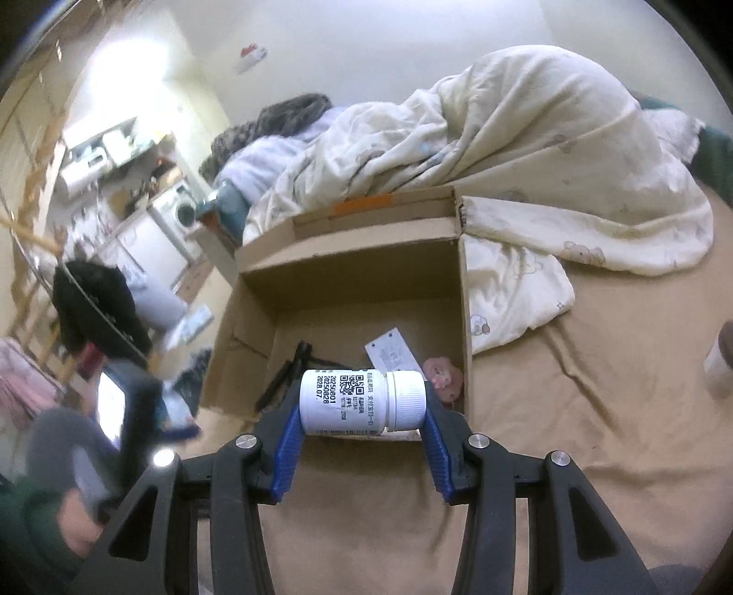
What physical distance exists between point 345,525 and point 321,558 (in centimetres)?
4.6

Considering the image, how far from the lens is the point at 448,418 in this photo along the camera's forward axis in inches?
3.58

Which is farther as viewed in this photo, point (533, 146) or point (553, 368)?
point (533, 146)

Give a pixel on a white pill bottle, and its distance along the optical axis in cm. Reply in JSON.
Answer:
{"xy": [362, 403], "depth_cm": 9.9}

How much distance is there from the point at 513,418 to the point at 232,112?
2.09 meters

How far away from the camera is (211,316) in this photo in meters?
1.60

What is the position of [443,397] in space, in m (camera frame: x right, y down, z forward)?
(0.081, 0.082, 0.275)

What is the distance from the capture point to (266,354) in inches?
15.57

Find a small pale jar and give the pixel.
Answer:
(719, 366)

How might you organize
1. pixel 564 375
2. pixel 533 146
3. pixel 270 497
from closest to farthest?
pixel 270 497 → pixel 564 375 → pixel 533 146

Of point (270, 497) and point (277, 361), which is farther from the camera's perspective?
point (277, 361)

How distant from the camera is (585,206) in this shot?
0.31 metres

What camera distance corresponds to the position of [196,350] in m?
1.40

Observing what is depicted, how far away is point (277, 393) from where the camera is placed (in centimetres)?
36.4

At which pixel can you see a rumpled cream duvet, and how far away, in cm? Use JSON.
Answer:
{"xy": [527, 151], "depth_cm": 33.2}

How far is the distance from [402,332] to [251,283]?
8.50 inches

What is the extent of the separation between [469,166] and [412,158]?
100mm

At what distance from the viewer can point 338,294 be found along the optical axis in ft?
1.23

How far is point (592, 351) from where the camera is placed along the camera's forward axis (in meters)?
0.24

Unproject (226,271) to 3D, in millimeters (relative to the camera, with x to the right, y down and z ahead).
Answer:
(-576, -193, 1057)
